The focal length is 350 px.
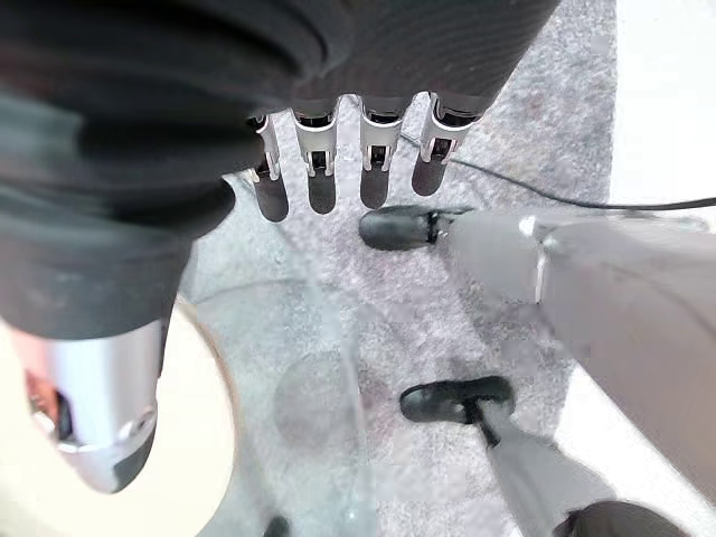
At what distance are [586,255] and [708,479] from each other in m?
0.110

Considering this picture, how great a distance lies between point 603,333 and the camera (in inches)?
6.89

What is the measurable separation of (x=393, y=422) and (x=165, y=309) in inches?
26.30

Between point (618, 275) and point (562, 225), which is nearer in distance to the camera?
point (618, 275)

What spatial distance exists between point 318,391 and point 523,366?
1.222 feet

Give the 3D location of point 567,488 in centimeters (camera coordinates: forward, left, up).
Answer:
(35.5, -22.6, -20.2)

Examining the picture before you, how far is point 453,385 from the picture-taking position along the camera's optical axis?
24.87 inches

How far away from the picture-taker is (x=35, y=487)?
21.6 cm

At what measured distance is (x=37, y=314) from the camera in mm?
46

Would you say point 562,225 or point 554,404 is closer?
point 562,225

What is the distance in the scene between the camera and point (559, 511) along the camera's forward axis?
0.334 metres

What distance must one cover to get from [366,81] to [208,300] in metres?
0.614

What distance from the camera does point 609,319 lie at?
0.560 feet

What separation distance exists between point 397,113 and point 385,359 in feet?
1.829

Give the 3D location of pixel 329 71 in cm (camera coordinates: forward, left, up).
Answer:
(6.4, 0.2, 3.9)

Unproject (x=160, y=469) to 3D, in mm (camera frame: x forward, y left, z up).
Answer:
(217, 110, -112)

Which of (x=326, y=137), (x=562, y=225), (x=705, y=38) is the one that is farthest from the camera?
(x=705, y=38)

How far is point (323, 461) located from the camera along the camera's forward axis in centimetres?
68.7

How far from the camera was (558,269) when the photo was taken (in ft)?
0.717

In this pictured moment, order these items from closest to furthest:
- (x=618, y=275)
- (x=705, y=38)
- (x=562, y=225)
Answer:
1. (x=618, y=275)
2. (x=562, y=225)
3. (x=705, y=38)

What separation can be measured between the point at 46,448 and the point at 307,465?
54.3cm

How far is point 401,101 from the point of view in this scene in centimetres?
10.0

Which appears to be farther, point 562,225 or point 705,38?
point 705,38
